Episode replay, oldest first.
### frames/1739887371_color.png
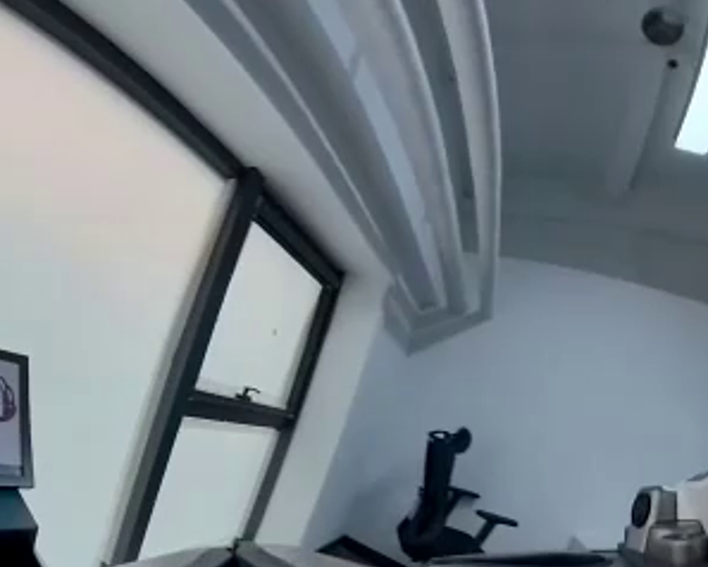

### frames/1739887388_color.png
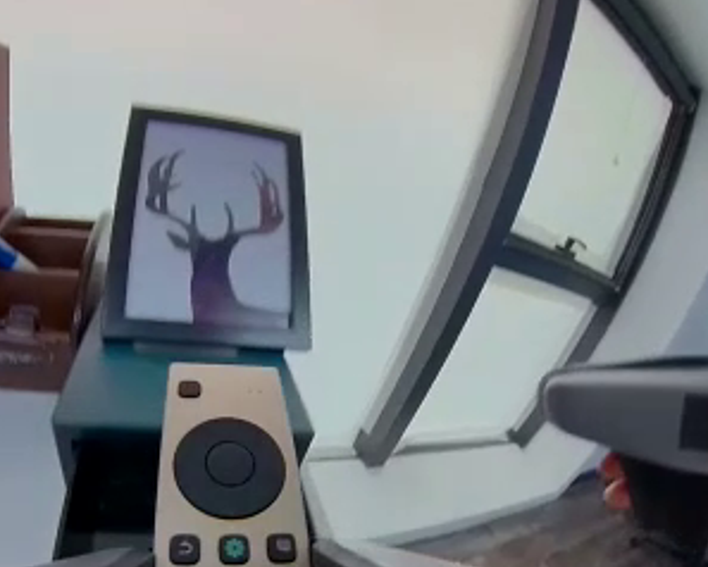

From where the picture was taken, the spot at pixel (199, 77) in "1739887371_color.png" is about 0.9 m away.
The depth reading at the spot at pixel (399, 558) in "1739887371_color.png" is 2.2 m.
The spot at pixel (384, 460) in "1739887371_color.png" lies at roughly 2.5 m from the camera.
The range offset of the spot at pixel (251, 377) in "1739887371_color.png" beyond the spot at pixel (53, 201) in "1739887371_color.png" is 0.8 m.
